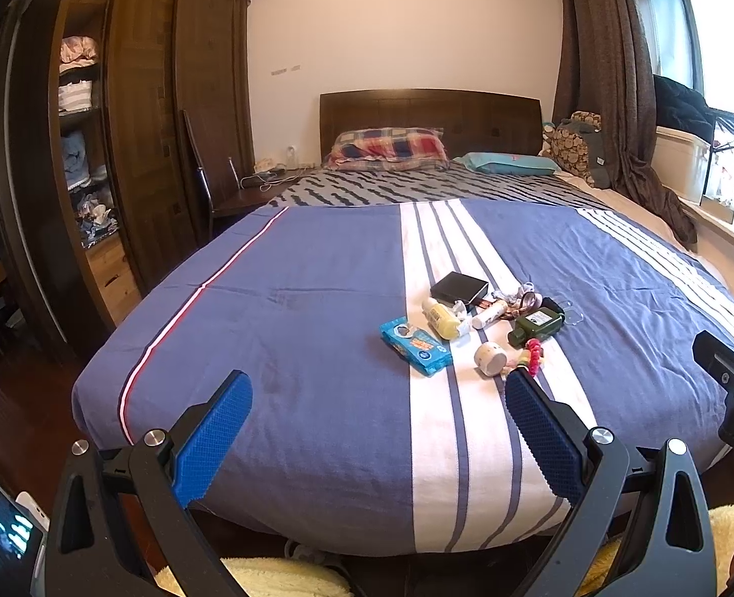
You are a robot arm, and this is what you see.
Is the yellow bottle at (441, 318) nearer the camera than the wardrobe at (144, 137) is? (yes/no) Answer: Yes.
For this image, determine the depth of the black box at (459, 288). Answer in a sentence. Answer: The camera sees the black box at (459, 288) at a depth of 46.5 cm.
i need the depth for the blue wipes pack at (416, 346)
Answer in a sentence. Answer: In camera coordinates, the blue wipes pack at (416, 346) has a depth of 37.0 cm.
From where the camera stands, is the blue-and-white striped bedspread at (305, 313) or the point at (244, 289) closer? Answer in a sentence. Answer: Checking the blue-and-white striped bedspread at (305, 313) against the point at (244, 289), the one with less depth is the blue-and-white striped bedspread at (305, 313).
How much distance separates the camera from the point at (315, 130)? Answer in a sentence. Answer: The range from the camera to the point at (315, 130) is 188.5 cm.
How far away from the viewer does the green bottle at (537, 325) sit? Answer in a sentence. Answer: Along the camera's viewing axis, the green bottle at (537, 325) is 36.0 cm out.
